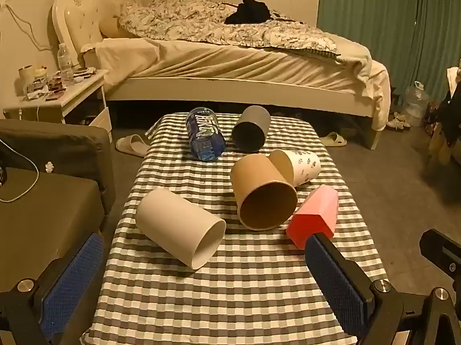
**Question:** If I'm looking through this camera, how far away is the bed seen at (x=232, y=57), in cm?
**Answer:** 126.7 cm

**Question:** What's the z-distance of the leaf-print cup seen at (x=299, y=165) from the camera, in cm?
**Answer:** 38.2 cm

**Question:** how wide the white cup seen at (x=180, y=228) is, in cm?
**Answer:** 6.8 cm

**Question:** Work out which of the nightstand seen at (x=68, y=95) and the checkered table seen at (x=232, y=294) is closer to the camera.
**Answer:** the checkered table

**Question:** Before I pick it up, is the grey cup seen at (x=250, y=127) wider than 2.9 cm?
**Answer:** yes

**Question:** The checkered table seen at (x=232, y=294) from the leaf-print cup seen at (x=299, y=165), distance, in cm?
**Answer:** 22.7 cm

